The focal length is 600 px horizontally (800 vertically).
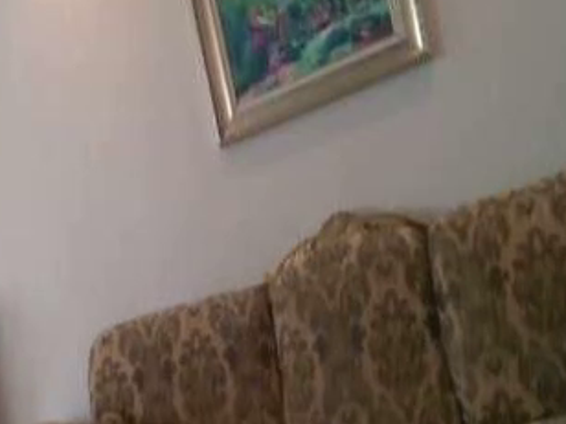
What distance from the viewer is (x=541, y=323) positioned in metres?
1.85

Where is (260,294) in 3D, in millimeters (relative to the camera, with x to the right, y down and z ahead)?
(-89, 223, 2138)

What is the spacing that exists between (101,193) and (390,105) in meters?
1.19

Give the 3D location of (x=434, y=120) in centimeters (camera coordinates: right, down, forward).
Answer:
(52.1, -23.5, 227.4)

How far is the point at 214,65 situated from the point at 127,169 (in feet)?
1.59

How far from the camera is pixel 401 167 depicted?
228.9cm

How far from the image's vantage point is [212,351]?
2.10 meters

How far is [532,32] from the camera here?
2.22 metres

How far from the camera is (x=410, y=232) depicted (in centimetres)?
205.4

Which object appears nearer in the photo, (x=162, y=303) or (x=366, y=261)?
(x=366, y=261)

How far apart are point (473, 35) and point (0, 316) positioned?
213.4 centimetres

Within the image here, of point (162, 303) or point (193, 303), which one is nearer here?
point (193, 303)

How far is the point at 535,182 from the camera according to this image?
6.540 ft

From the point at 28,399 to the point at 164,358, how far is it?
2.883 feet

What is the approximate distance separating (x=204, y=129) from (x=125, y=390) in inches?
33.11

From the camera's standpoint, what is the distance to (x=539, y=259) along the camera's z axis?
1.89 metres

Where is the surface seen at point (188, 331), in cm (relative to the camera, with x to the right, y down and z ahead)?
(-34.8, 32.6, 213.4)

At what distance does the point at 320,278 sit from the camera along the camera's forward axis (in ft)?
6.80

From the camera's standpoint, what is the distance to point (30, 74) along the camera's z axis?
2.57 metres

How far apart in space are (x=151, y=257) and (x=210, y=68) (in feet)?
2.04

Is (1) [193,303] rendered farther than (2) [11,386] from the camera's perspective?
No
